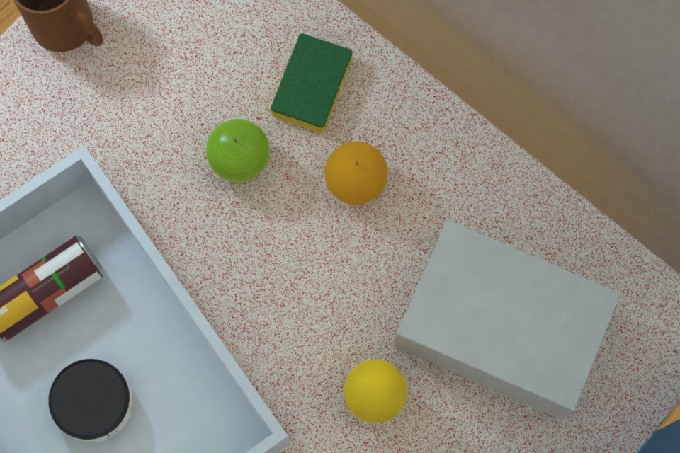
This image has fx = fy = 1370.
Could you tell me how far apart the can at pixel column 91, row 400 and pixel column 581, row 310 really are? 1.7 feet.
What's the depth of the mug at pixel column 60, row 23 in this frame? 4.9 feet.
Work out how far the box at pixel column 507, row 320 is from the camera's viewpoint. 4.7 feet.
